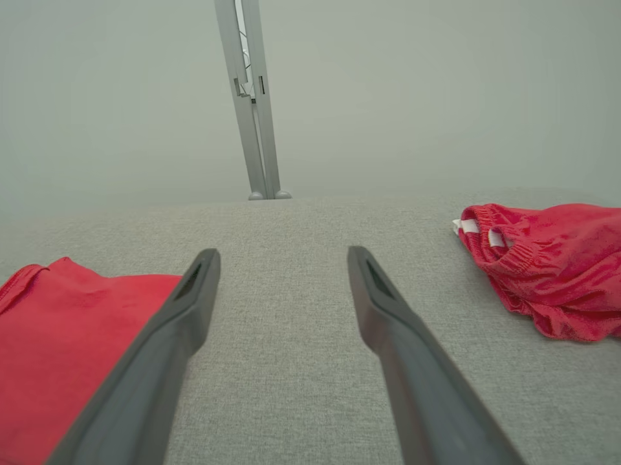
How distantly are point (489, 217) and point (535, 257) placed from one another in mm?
94

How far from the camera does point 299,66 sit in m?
0.633

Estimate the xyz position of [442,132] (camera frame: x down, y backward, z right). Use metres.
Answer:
(-0.208, -0.699, 0.272)

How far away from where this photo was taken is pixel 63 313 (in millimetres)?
256

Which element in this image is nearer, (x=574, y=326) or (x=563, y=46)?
(x=574, y=326)

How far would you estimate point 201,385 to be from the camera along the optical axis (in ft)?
0.759

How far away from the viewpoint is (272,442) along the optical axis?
0.203 m

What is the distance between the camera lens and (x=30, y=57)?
2.048 ft

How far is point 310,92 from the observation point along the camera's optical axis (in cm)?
66.0

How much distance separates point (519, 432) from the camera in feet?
0.673

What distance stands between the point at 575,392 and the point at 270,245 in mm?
280

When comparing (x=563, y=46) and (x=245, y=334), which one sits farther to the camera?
(x=563, y=46)

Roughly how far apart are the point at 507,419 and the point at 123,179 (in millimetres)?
878

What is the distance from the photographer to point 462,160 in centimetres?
73.0

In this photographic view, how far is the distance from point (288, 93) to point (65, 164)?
621 millimetres

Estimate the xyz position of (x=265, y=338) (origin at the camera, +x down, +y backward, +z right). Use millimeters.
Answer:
(88, -263, -37)

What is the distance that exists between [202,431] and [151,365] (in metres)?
0.182

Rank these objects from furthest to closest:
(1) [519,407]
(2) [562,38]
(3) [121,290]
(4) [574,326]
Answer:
(2) [562,38] > (3) [121,290] > (4) [574,326] > (1) [519,407]

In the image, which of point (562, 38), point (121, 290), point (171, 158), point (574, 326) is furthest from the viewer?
point (171, 158)

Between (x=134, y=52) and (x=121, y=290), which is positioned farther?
(x=134, y=52)

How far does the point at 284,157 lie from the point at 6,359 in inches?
24.36

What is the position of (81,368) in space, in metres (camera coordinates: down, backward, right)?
(0.103, -0.220, -0.171)

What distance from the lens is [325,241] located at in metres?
0.373
